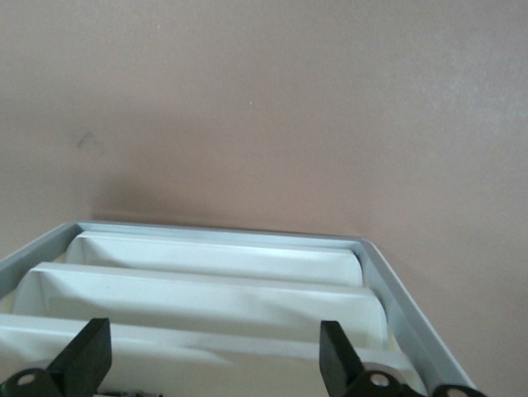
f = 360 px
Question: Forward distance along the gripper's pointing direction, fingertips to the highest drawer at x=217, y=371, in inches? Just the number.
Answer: 0.8

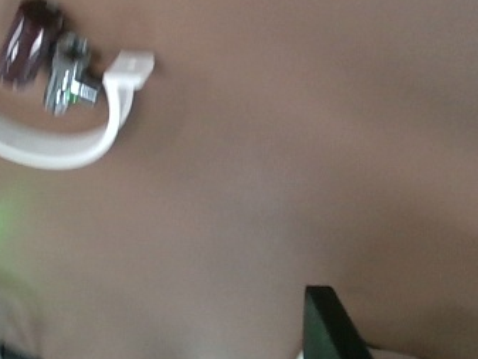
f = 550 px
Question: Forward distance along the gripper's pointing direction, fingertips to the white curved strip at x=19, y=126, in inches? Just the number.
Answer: 10.8

